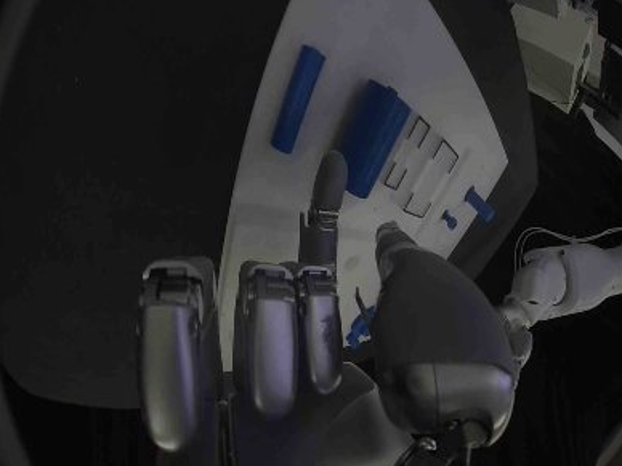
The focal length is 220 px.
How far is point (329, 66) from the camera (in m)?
0.118
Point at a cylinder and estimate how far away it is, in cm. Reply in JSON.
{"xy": [369, 135], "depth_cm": 12.8}
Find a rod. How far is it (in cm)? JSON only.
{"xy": [297, 98], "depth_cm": 10.7}
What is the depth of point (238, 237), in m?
0.142
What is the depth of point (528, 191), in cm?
47.9
